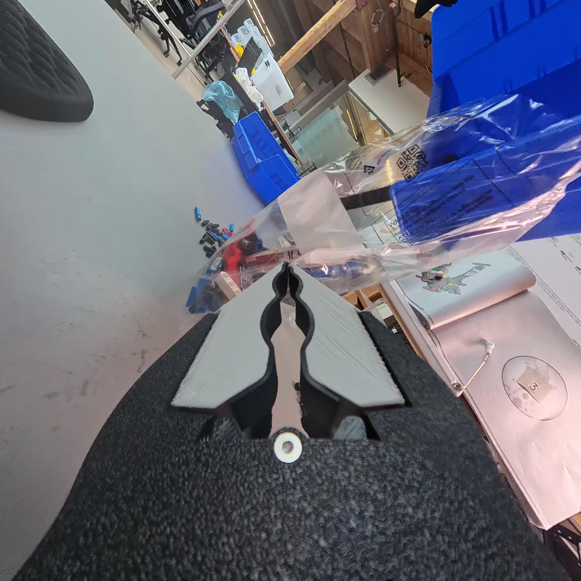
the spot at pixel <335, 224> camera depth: 148 mm
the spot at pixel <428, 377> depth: 71 mm
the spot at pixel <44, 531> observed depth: 93 mm
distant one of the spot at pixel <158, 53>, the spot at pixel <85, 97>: the spot at pixel <158, 53>
